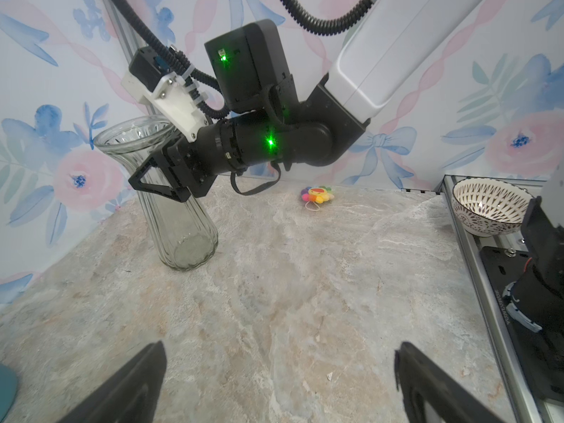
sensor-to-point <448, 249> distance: 0.40 m
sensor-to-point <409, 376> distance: 0.08 m
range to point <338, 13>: 0.44 m
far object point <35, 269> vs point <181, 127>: point <35, 269>
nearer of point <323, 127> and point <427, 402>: point <427, 402>
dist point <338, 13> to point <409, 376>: 0.53 m
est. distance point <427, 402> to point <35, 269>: 0.63 m
